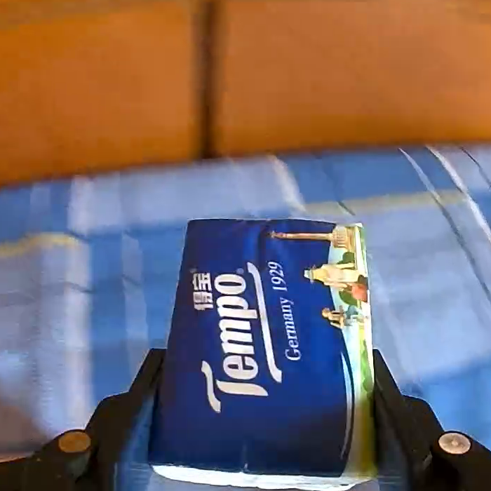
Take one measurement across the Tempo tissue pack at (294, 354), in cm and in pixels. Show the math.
Physical size ≈ 5.0 cm
Opposite edges: (165, 354), (370, 354)
Size in the image = 370 - 165 = 205 px
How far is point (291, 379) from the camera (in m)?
0.10
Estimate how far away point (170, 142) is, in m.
0.37
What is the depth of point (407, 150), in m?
0.42
